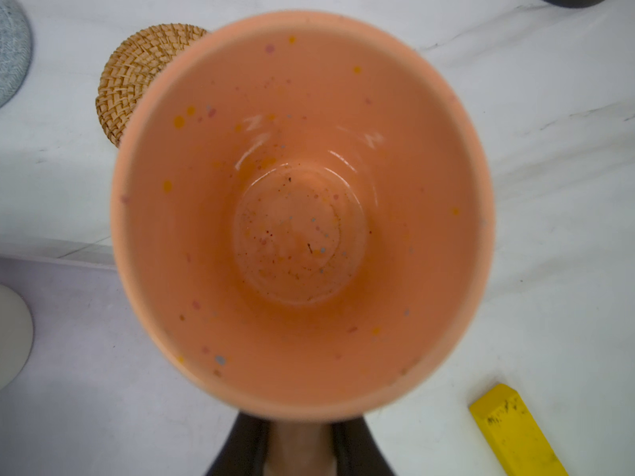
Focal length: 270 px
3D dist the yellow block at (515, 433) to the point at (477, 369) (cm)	3.5
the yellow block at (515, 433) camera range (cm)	18.1
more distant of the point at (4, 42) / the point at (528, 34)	point at (528, 34)
